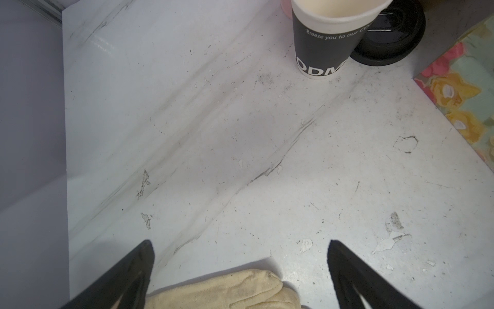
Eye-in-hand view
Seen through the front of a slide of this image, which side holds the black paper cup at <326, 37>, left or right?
Right
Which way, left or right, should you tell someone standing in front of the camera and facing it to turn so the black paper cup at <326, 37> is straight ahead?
Left
